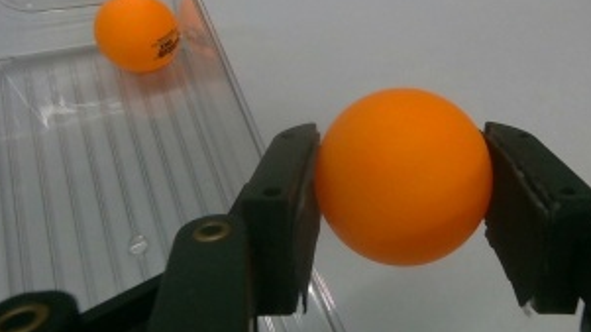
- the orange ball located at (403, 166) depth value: 7.1 cm
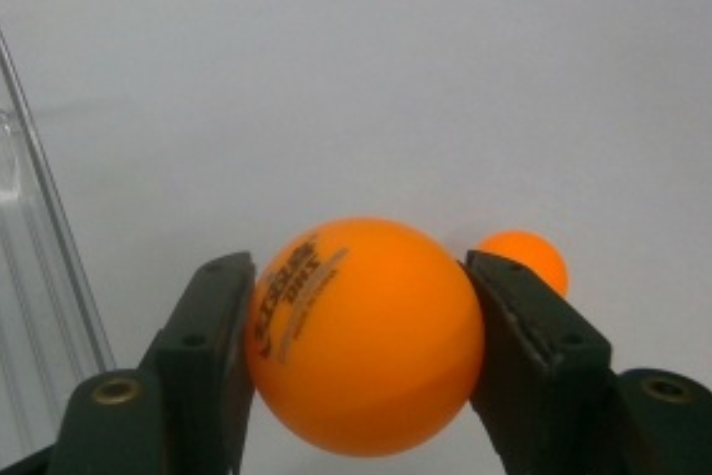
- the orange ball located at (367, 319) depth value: 7.7 cm
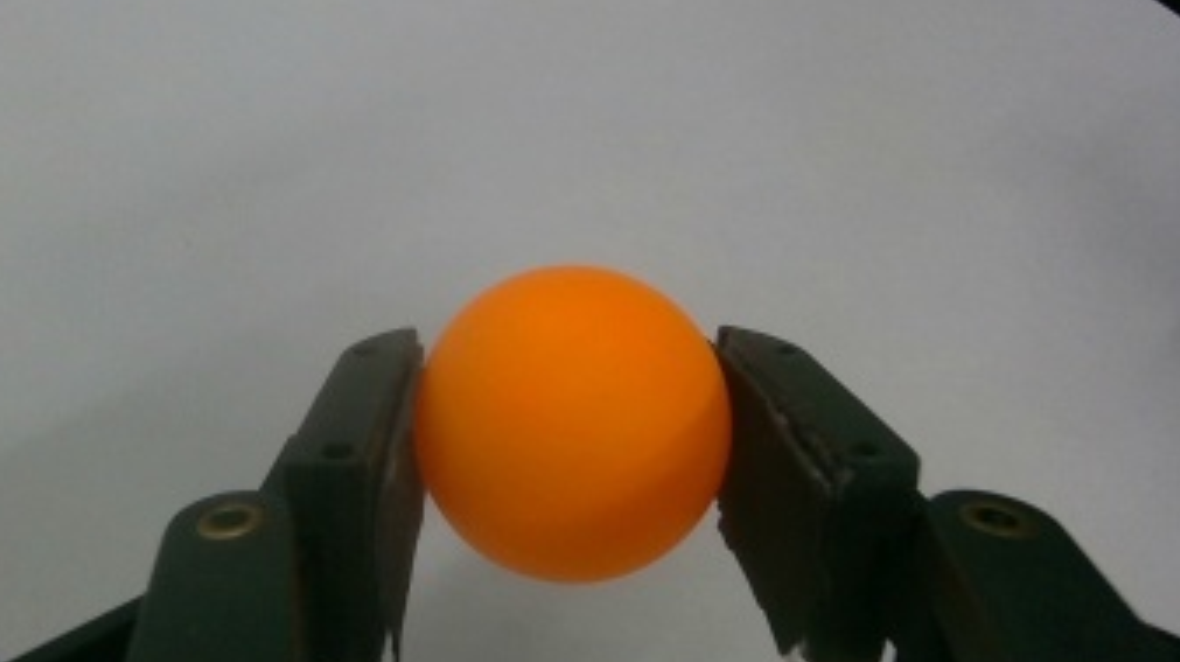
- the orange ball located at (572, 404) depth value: 7.2 cm
